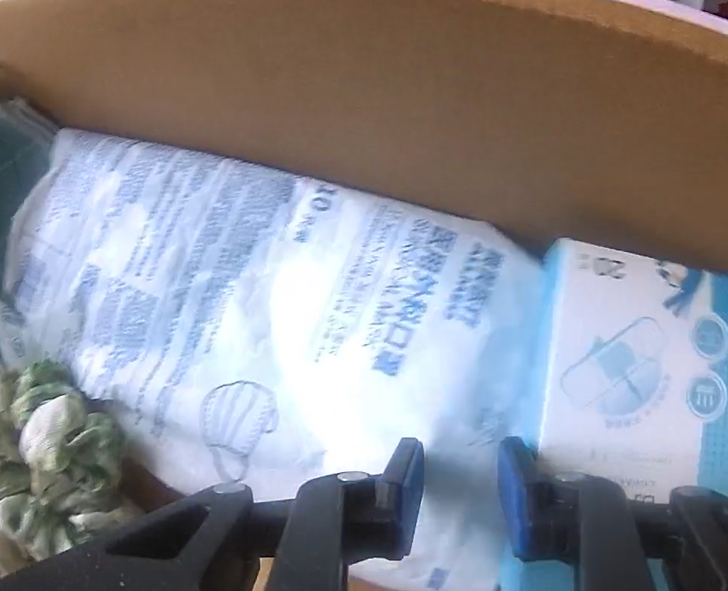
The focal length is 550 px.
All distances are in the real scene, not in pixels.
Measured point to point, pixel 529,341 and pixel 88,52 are 189 mm apart.
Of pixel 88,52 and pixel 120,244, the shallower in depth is pixel 88,52.
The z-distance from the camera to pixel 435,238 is 199 mm.
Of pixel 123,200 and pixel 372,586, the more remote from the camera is pixel 123,200.
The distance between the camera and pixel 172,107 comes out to 194 mm.
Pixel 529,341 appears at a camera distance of 186 mm.
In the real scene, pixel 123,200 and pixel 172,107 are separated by 44 mm, point to point.
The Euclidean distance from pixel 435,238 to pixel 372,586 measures 125 mm.
